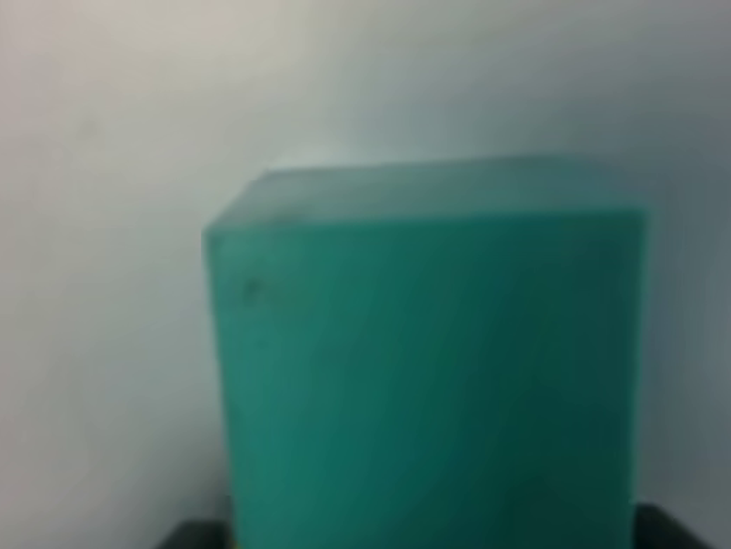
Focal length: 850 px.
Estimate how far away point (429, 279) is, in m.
0.086
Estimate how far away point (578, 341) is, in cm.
8.8
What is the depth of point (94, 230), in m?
0.125
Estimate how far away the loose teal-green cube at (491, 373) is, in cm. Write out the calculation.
Actual size ≈ 4.3 cm
Edge pixels: (223, 391), (637, 364)
Size in pixels = √((637 - 223)² + (391 - 364)²) = 415 px
Distance = focal length × actual size / size in pixels = 850 × 4.3 / 415 = 8.8 cm
